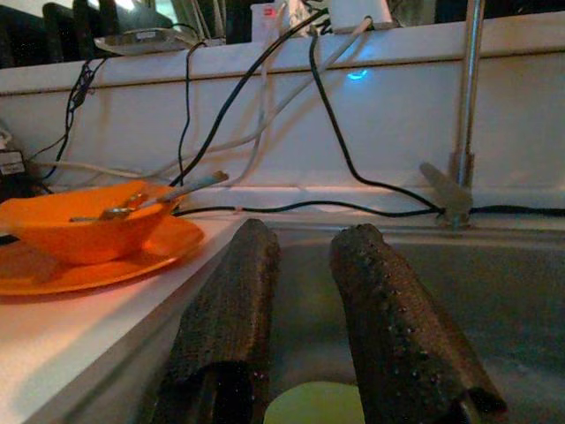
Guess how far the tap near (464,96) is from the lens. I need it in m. 0.392
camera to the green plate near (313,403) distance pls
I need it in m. 0.369
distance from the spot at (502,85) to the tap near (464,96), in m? 0.071
